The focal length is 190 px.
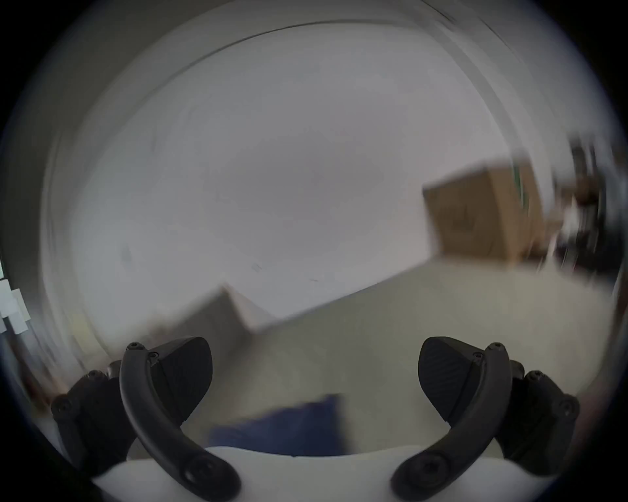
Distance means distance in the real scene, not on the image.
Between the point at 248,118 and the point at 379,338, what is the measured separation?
1.544 metres

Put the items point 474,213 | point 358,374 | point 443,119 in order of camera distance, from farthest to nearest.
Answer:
point 443,119 > point 474,213 > point 358,374

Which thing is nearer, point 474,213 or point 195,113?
point 474,213

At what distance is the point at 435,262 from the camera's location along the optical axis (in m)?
1.064

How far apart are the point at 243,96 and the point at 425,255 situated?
181.9 cm

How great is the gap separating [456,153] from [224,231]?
1844 millimetres

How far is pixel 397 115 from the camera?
40.83 inches

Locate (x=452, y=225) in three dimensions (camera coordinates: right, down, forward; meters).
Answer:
(0.830, -0.157, 0.913)

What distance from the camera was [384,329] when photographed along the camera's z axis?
638 millimetres

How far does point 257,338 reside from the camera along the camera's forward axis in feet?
3.222

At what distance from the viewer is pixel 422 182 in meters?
1.096

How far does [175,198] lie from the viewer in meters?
1.154

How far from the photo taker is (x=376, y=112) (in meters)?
1.042

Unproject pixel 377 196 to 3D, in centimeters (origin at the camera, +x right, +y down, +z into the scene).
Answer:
(40.4, -35.9, 111.8)

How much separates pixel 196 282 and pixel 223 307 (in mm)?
391

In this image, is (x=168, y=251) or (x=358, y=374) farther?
(x=168, y=251)

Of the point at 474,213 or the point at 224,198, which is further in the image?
the point at 224,198

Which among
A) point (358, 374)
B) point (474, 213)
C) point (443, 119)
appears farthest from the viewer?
point (443, 119)

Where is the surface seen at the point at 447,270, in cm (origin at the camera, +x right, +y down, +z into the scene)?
(74.8, 10.2, 86.8)

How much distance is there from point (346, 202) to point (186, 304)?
1436mm

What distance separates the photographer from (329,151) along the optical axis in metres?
1.092

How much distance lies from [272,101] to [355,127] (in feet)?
2.106

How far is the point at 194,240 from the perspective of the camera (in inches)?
46.58
